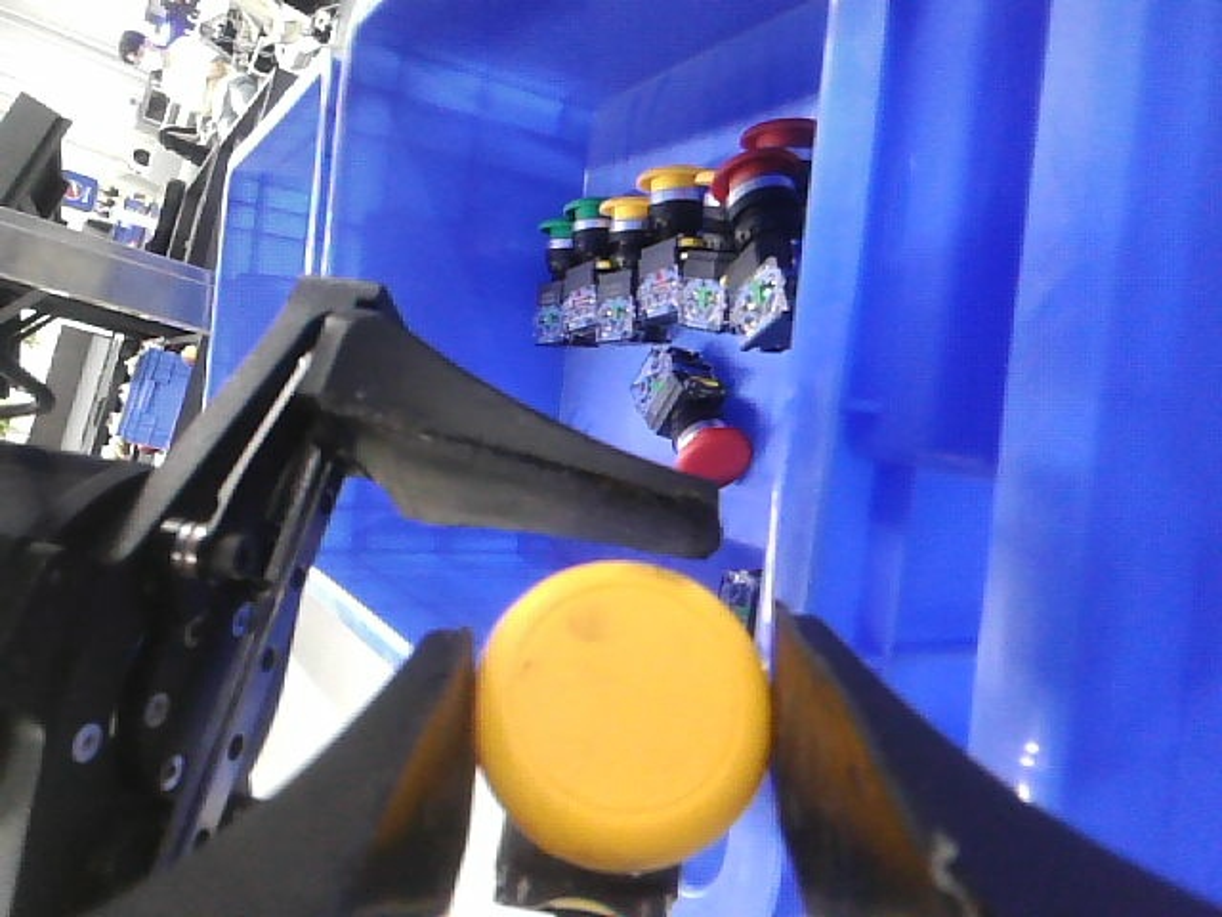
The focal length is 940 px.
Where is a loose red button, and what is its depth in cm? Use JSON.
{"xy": [705, 446], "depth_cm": 43.7}
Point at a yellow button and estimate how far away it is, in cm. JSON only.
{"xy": [625, 713], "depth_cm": 11.2}
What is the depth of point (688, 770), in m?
0.109
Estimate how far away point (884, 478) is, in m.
0.193
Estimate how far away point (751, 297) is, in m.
0.377
